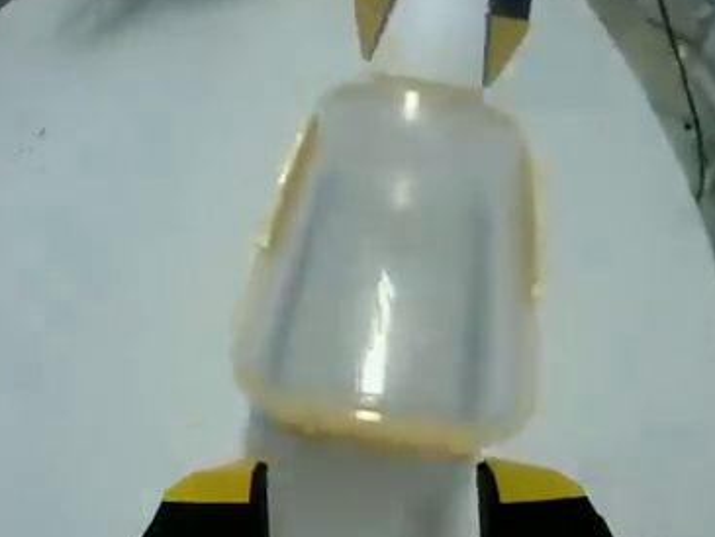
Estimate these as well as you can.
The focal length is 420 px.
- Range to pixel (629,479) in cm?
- Around 17.3 cm.
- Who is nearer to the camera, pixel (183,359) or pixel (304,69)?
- Pixel (183,359), I think.
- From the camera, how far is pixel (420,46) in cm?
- It's roughly 35.6 cm from the lens.
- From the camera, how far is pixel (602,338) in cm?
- It's roughly 21.6 cm from the lens.
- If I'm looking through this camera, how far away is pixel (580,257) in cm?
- The camera is 24.3 cm from pixel (580,257).
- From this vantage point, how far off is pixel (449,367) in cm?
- About 20.5 cm.
